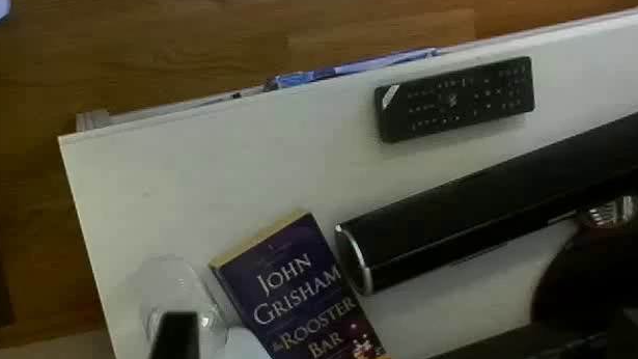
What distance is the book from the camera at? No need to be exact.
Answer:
74 cm.
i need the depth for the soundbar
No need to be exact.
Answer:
74 cm.
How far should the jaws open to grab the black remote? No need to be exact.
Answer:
6 cm.
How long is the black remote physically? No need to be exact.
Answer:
16 cm.
